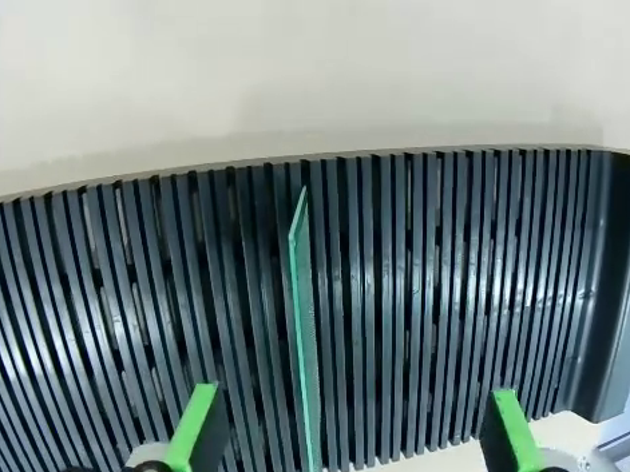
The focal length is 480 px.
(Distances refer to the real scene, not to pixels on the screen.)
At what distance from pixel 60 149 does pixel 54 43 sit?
0.164 ft

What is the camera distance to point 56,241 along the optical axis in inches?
7.63

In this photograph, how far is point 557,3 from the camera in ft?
0.764

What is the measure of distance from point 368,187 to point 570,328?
0.166 metres

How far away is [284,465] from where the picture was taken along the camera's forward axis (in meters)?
0.252

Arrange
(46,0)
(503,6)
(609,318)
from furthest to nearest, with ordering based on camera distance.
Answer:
1. (609,318)
2. (503,6)
3. (46,0)

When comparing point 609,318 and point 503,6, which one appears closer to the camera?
point 503,6

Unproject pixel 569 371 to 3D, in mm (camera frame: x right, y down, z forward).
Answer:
(169, 89, 280)

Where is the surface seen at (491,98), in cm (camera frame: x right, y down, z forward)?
(9.4, -7.6, 24.1)

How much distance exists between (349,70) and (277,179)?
6.6 centimetres

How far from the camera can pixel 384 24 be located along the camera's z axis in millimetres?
218

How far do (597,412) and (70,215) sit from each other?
13.09 inches

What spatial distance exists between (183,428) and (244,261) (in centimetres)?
10.9

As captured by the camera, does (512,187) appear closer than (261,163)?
No

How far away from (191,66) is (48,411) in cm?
18.4

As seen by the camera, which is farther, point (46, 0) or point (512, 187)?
point (512, 187)

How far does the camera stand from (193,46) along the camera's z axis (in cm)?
20.2

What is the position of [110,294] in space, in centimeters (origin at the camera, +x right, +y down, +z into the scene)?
(-9.2, 2.5, 20.2)

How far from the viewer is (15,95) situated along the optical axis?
7.40 inches

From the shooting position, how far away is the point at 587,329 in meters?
0.268

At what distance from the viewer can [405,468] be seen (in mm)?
296

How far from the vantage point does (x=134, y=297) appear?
0.207 metres

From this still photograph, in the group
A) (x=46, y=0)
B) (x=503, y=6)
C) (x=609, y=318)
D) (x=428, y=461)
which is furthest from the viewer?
(x=428, y=461)
